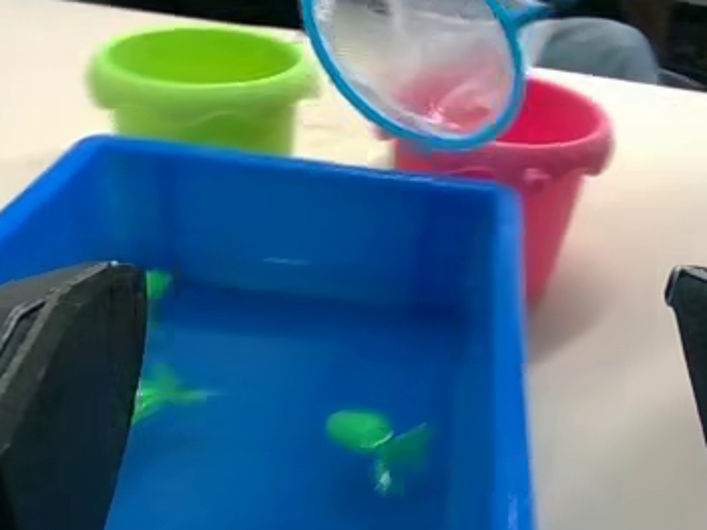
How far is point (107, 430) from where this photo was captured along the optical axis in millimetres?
82

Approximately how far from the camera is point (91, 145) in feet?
1.117

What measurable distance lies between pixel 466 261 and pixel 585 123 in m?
0.098

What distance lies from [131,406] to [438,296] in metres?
0.257

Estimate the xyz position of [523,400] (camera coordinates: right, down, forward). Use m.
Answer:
(0.046, 0.037, 0.213)

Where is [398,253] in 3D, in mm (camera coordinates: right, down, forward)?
(19, -4, 339)

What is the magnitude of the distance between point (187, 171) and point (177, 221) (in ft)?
0.085

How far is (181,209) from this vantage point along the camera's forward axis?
0.353 meters

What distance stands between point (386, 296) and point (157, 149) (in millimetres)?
117

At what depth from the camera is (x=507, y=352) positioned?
0.229 m

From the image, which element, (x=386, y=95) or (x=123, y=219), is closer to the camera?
(x=386, y=95)

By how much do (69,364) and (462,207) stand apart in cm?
26.1

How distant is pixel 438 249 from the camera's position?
0.334m

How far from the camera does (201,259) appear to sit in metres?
0.364

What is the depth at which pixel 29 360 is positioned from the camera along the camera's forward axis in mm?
65

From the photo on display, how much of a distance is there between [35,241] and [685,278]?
0.256 m

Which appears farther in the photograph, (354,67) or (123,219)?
(123,219)

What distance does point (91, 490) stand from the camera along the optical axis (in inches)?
2.98

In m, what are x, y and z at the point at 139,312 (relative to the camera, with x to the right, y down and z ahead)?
(-0.027, 0.006, 0.098)

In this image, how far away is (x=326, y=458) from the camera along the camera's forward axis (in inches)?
10.53
